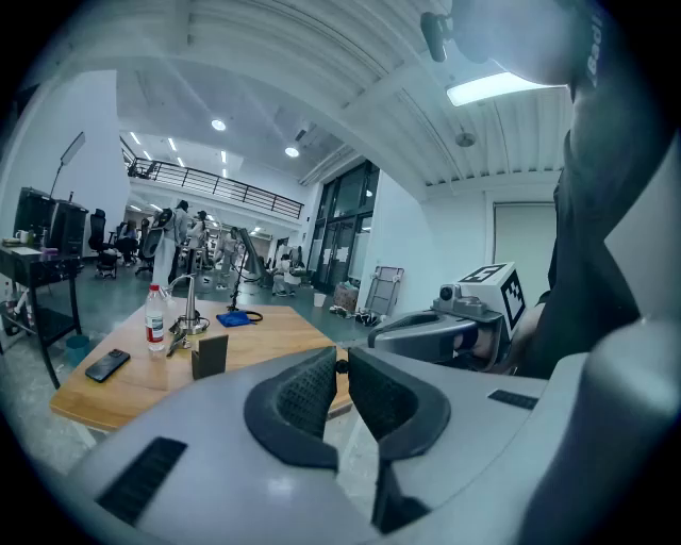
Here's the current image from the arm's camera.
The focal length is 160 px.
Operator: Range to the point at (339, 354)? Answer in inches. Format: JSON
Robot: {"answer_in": 27.6}
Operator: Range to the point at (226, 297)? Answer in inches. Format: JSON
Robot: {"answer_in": 98.8}
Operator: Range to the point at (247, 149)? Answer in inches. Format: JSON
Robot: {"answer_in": 168.9}
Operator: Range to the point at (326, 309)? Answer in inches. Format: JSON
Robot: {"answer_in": 131.4}
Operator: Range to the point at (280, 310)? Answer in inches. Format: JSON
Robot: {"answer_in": 46.7}
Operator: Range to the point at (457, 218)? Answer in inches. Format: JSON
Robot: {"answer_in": 83.7}
